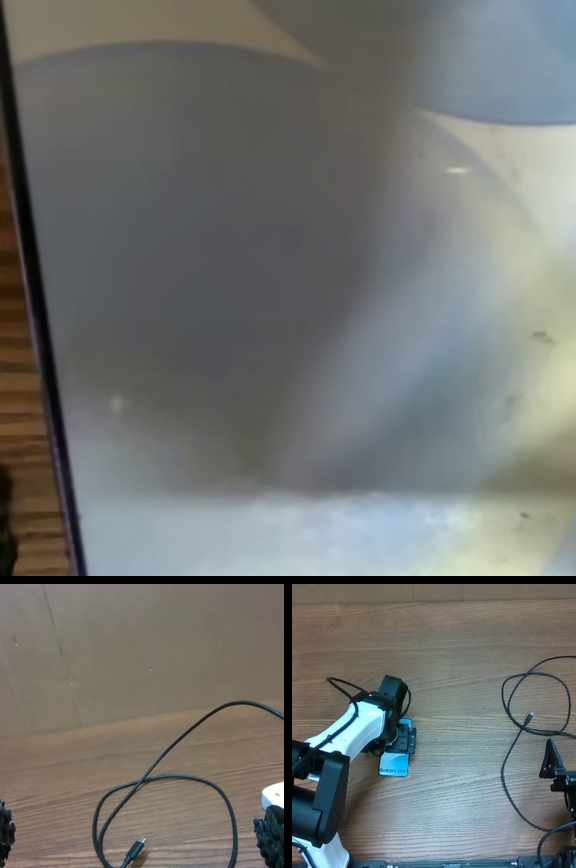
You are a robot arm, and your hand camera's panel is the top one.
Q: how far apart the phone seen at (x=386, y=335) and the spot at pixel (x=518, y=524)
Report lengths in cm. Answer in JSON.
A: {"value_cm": 3}
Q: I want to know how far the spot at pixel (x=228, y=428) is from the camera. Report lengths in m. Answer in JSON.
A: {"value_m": 0.08}
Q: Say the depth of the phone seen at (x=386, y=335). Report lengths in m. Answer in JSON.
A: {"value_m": 0.07}
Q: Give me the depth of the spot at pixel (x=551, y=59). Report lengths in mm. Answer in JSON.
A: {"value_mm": 62}
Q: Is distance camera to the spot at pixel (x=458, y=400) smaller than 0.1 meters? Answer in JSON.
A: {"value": true}
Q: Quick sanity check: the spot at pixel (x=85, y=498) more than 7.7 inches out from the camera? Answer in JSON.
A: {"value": false}
